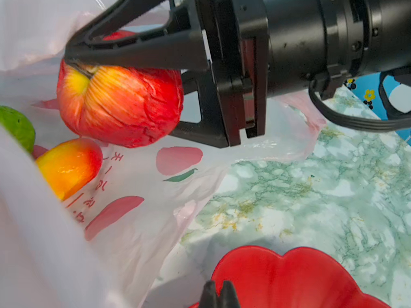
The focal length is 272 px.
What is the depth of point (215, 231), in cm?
32.2
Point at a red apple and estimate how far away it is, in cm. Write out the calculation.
Pixel: (118, 107)
Edges: (57, 101), (181, 111)
Size in the image = sqrt((181 - 57)^2 + (111 - 101)^2) = 124 px
Physical size: about 6.8 cm
Depth = focal length * physical size / size in the image = 272 * 6.8 / 124 = 14.9 cm
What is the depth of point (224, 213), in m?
0.34
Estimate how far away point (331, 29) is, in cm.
13.8
